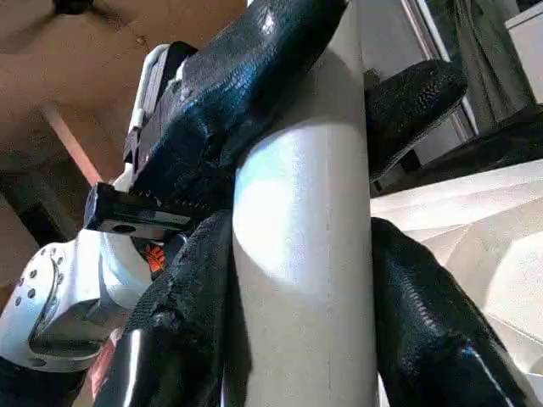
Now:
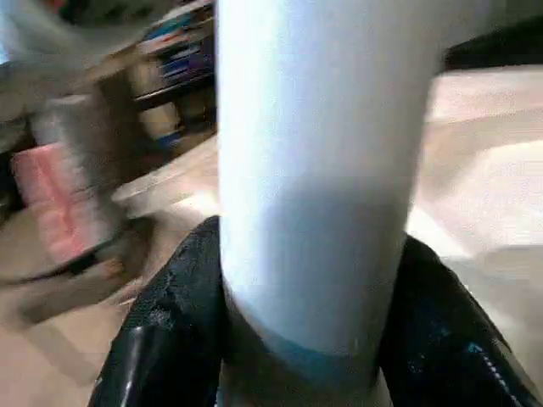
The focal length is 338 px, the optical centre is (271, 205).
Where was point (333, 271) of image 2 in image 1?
[365, 389]
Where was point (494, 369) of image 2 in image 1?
on the gripper
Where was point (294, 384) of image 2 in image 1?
out of view
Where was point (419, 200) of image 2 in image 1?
hidden
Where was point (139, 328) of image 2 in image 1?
on the gripper
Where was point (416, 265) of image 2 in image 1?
on the gripper
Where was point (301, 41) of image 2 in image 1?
[301, 219]
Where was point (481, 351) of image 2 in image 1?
on the gripper
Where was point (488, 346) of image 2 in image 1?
on the gripper
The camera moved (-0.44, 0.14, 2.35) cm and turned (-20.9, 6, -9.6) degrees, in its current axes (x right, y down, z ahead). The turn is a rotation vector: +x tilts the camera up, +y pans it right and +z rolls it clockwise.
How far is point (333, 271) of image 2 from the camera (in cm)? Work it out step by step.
Same point in image 1: (365, 389)
Lens distortion: small
With the camera's turn undone = (365, 389) rotated by (20.9, -6, 9.6) degrees = (301, 257)
Disparity in x = 301 - 333 = -32 px
Pixels from centre = 301 - 271 = 30 px
Depth = (focal length * move right - pixels from centre * move ahead) / disparity = (338 * (-0.44) - 30 * 2.35) / (-32) = (-148.72 - 70.5) / (-32) = -219.22 / (-32) = 6.9 cm
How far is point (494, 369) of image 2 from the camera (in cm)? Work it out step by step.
Same point in image 1: it moves with the camera, so can't triangulate
Depth by eye ≈ 5.5 cm
